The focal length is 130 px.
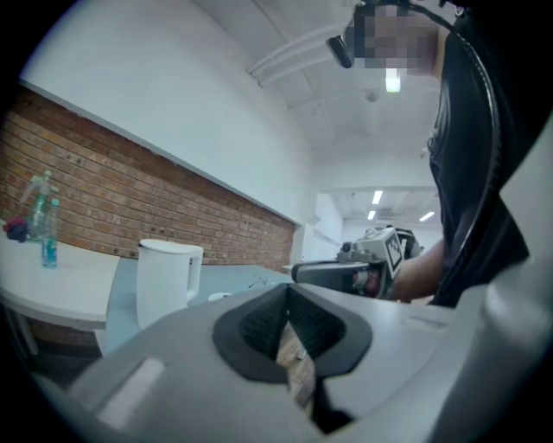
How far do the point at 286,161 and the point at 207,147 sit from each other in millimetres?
1109

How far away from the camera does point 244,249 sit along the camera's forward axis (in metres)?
1.290

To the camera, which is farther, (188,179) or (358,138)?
(358,138)

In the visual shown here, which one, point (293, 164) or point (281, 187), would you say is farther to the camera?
point (293, 164)

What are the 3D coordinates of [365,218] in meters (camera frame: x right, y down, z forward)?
(3.807, -0.060, 5.167)

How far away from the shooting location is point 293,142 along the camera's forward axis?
6.034ft

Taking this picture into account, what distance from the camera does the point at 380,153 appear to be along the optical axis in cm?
175.4

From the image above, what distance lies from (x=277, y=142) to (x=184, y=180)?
1.197 m

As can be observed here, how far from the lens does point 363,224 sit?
16.898ft

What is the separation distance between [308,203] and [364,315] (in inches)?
87.84

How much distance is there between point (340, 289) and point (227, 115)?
1.326 metres

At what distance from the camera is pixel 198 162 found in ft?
2.485

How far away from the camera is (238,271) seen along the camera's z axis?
1004mm

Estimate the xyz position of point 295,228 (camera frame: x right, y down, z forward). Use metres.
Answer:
(0.291, 0.156, 2.232)

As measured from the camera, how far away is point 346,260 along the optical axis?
7.86 inches

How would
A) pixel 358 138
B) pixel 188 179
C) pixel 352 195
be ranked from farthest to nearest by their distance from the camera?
1. pixel 352 195
2. pixel 358 138
3. pixel 188 179

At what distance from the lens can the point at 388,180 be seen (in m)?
1.635

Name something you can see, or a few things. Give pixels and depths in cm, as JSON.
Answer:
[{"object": "kettle", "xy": [167, 281], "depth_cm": 22.3}]
